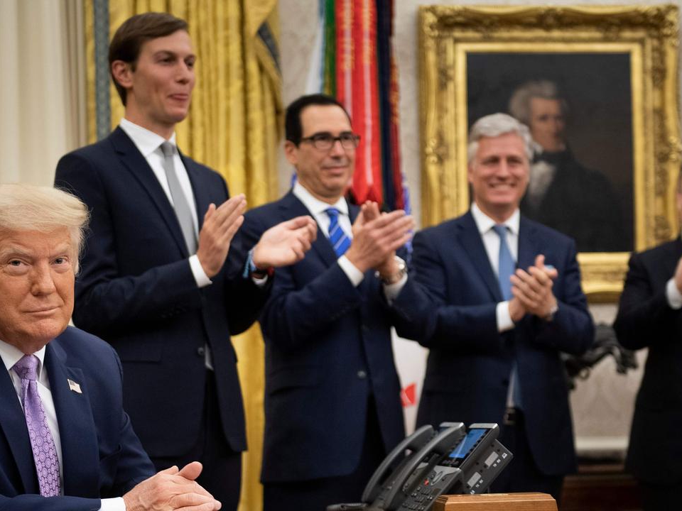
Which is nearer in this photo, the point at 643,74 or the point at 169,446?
the point at 169,446

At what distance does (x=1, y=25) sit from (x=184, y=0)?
1.15 m

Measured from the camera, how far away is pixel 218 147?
5.26 meters

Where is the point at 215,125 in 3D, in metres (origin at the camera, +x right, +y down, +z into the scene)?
(-0.63, -0.66, 5.25)

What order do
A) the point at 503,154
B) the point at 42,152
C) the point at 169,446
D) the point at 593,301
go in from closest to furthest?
the point at 169,446 → the point at 503,154 → the point at 42,152 → the point at 593,301

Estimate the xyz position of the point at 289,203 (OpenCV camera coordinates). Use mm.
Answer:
(-175, -177, 3520)

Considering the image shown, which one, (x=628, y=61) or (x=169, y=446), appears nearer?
(x=169, y=446)

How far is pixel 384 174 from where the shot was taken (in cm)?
501

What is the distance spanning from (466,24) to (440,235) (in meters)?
2.40

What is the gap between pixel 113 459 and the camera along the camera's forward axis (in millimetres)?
2184

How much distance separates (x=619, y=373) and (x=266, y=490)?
2.84 metres

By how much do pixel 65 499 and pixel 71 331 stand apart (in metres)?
0.46

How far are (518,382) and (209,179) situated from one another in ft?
4.01

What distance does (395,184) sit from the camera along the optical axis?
505 centimetres

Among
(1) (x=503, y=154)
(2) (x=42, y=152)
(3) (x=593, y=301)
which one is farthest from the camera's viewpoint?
(3) (x=593, y=301)

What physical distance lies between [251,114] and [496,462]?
3408 mm

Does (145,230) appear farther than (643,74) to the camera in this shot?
No

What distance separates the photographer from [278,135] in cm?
552

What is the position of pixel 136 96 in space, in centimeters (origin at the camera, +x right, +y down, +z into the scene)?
(-63, -49, 319)

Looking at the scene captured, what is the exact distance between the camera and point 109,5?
517cm

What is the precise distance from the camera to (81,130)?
5.22 metres

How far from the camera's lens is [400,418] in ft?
10.9

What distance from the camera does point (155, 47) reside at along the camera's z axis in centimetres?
320
